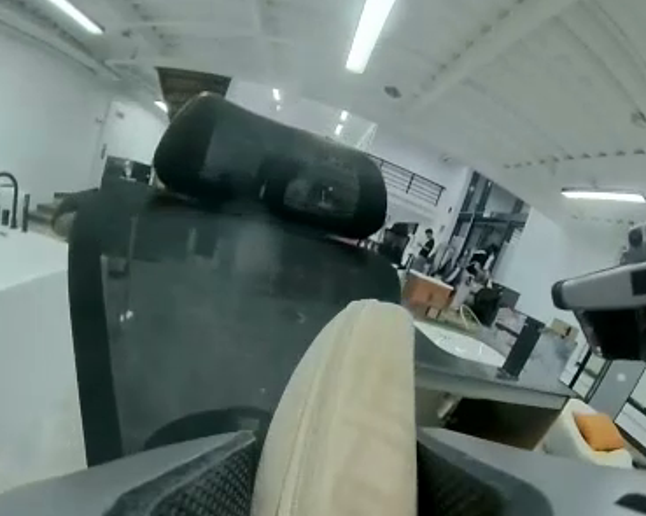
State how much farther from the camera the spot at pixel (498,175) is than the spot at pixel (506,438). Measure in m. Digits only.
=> 3.21
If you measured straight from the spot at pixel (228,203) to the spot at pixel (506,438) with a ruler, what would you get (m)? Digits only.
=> 1.27
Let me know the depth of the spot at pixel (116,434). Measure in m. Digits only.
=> 0.24
